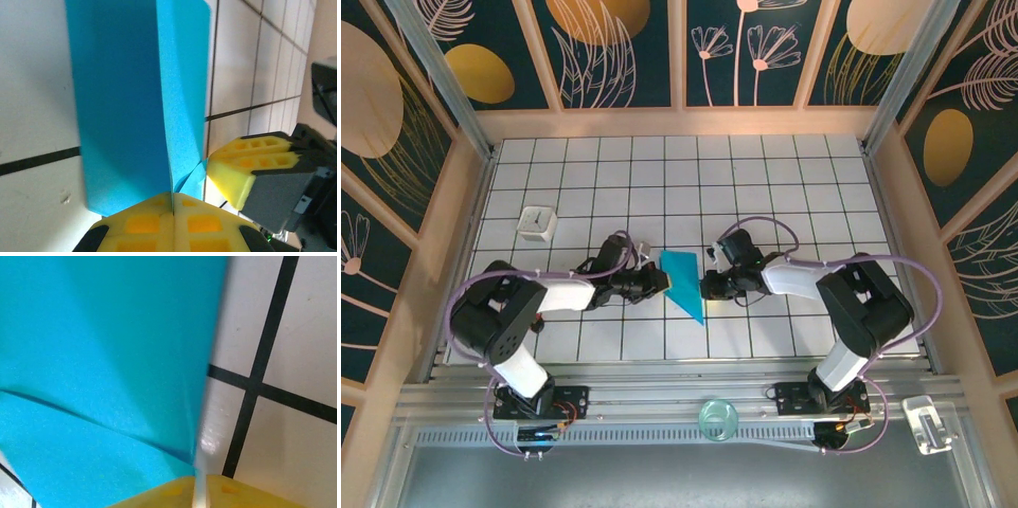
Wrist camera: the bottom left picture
Operator: If the end effector should aim straight at the paper at (91, 313), what in-plane move is needed? [centimeters]
Robot: left by 4.1 / up by 4.7
Operator: How far in the gripper's pointing direction does the paper at (91, 313) lie beyond the fingertips? [centimeters] Number only.
Robot: 4.2
